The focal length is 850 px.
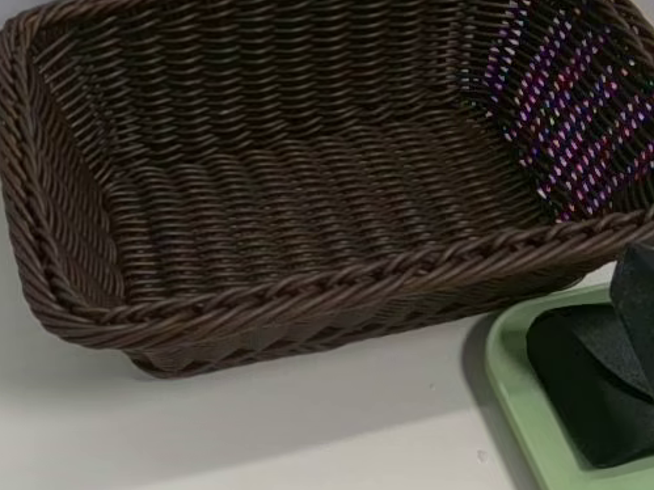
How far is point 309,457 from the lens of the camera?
14.83 inches

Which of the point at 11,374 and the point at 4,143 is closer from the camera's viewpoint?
the point at 4,143

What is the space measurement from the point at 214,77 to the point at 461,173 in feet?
0.474

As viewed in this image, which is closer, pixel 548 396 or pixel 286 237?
pixel 548 396

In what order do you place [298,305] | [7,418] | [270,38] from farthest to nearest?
[270,38], [7,418], [298,305]

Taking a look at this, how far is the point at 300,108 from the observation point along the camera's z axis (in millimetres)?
475

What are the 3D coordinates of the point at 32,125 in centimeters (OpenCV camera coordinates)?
(-13.1, -5.3, 36.6)

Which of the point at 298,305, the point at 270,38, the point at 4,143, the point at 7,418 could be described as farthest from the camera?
the point at 270,38

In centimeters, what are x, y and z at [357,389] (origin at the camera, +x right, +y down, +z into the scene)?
(1.3, 6.9, 40.1)

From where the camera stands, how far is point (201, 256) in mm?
431

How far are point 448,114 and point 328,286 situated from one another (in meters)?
0.219

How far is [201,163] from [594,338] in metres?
0.225

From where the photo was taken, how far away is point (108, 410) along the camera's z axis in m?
0.385

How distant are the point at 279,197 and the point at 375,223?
0.053 meters

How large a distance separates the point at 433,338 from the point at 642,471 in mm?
109

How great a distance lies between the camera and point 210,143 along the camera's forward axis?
1.550 feet

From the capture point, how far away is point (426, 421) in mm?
392

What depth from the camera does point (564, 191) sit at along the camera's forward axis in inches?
17.91

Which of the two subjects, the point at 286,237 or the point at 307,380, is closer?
the point at 307,380

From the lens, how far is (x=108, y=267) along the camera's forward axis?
1.333ft

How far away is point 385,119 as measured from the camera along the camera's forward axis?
499mm

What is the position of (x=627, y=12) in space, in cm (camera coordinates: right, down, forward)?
(14.0, -10.9, 42.1)

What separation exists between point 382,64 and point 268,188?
93 mm
